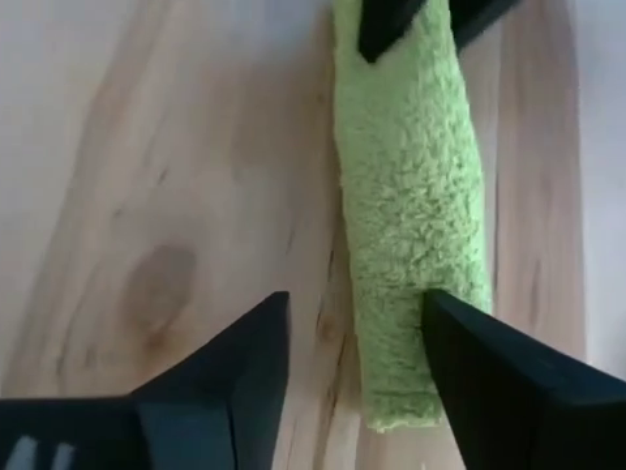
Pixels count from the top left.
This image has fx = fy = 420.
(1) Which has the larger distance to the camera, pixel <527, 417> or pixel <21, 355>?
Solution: pixel <21, 355>
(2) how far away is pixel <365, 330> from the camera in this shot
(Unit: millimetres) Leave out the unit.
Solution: 115
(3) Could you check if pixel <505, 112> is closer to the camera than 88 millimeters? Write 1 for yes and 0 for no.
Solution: 0
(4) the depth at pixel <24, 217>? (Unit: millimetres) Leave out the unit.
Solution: 114
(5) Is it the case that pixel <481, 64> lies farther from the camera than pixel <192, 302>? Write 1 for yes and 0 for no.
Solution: 1
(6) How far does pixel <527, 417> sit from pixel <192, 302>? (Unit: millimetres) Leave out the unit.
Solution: 89
